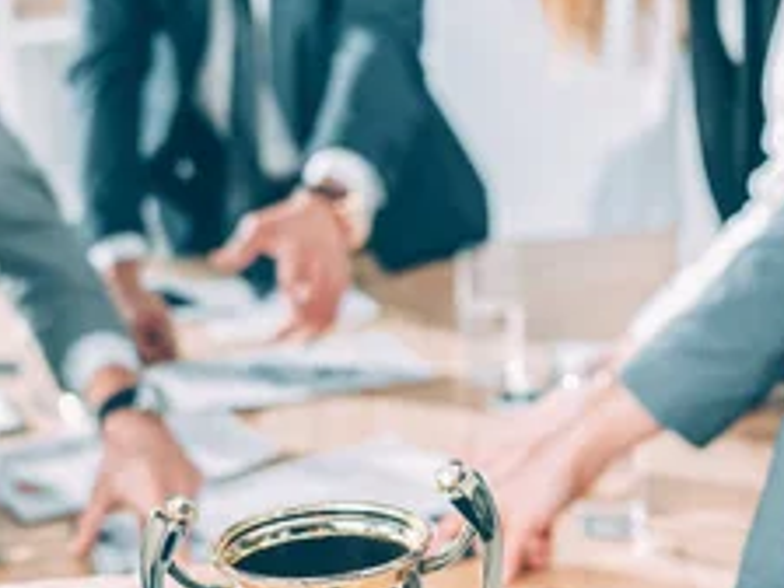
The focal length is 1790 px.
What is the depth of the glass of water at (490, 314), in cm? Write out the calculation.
Edge pixels: (486, 245), (509, 402)
Real span ≈ 17.4 cm
Span in the image = √((509 − 486)² + (402 − 245)²) = 159 px
Depth = focal length × real span ÷ span in the image = 1790 × 17.4 ÷ 159 = 195.9 cm
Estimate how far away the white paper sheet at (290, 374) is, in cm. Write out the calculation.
Edge pixels: (159, 392), (421, 356)
Real span ≈ 30.9 cm
Span in the image = √((421 − 159)² + (392 − 356)²) = 264 px
Depth = focal length × real span ÷ span in the image = 1790 × 30.9 ÷ 264 = 209.5 cm
